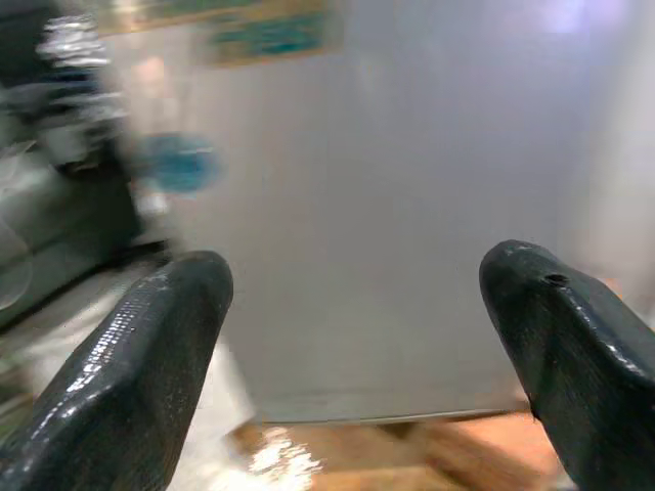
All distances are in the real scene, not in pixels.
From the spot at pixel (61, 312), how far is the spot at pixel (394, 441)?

approx 0.748 m

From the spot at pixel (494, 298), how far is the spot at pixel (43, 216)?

approx 0.946 m

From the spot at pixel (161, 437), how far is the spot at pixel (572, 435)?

approx 0.067 m

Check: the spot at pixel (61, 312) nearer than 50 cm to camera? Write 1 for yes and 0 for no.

0

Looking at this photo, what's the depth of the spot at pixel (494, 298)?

Roughly 0.096 m.

